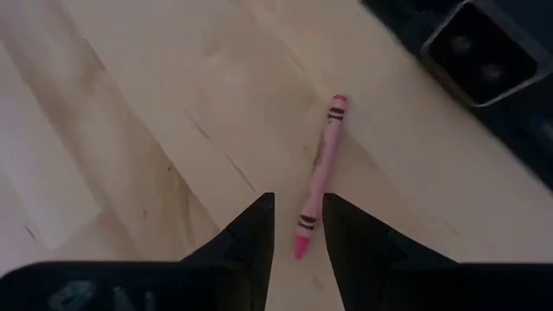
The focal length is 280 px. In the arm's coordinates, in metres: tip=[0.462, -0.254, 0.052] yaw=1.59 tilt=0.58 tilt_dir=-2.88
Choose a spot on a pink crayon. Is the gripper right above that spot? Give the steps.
Pink crayon: pixel (309, 212)
Going straight down, the gripper lands at: (310, 210)
Error right in the image ≈ 0.000 m
Error up in the image ≈ -0.001 m
Image right, in the arm's axes = (cos(yaw), sin(yaw)) = (cos(1.59), sin(1.59)) = (-0.019, 1.000)
Image up, in the arm's axes = (-sin(yaw), cos(yaw)) = (-1.000, -0.019)
Move = error right × image right + error up × image up = 0.000 × (-0.019, 1.000) + (-0.001) × (-1.000, -0.019) = (0.001, 0.000) m
Goal = tip + move = (0.462, -0.254) + (0.001, 0.000) = (0.463, -0.254) m
Distance to move = √(0.001² + 0.000²) = 0.001 m
Lined up (within 0.02 m)? 0.001 < 0.02, so yes
